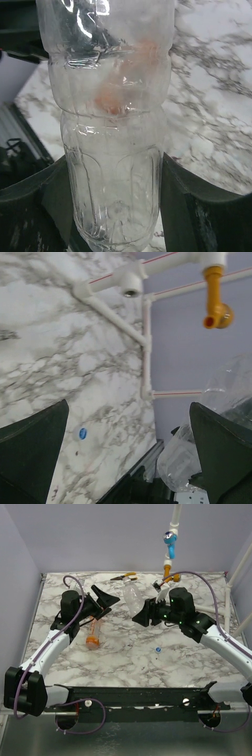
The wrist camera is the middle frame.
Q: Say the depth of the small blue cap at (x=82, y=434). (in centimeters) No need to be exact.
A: 44 cm
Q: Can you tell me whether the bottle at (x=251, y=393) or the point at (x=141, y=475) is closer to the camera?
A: the bottle at (x=251, y=393)
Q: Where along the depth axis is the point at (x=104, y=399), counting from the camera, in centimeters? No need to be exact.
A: 55 cm
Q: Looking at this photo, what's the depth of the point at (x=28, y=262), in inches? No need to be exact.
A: 15 in
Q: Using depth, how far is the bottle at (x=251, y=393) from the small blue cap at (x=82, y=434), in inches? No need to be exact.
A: 14 in
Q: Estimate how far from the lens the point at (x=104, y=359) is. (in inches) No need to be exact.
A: 22 in
